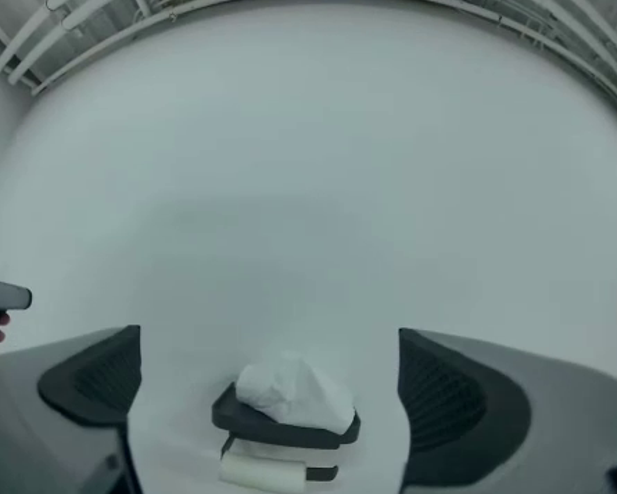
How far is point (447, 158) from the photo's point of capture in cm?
38.5

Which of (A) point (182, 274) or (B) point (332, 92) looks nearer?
(A) point (182, 274)

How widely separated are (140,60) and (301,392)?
126.9 centimetres

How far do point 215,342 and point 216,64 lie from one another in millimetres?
755

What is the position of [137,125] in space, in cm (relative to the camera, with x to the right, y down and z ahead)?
(-46.1, -34.1, 40.0)

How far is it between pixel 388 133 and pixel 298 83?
253 millimetres

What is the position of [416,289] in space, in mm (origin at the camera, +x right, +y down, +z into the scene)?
(167, 65, 317)

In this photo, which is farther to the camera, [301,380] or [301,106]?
[301,106]

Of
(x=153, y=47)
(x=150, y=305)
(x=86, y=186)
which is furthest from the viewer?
(x=153, y=47)

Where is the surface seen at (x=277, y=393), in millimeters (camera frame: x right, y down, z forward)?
(-26, 157, 199)

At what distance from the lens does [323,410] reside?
0.614ft

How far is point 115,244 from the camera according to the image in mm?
309

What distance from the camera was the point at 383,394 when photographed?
0.902ft

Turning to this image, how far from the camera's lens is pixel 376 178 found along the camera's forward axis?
0.364 m

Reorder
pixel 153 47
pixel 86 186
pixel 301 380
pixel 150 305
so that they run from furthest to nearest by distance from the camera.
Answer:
pixel 153 47, pixel 86 186, pixel 150 305, pixel 301 380

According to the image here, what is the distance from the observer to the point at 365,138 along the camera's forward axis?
0.388m

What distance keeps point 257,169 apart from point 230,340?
0.969 ft

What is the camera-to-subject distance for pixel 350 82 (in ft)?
1.441

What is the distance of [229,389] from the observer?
0.253 meters

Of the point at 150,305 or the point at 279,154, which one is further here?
the point at 279,154

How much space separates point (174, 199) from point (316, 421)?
0.412 meters

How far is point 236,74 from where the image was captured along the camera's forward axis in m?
0.450

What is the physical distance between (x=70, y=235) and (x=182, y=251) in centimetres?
36.8
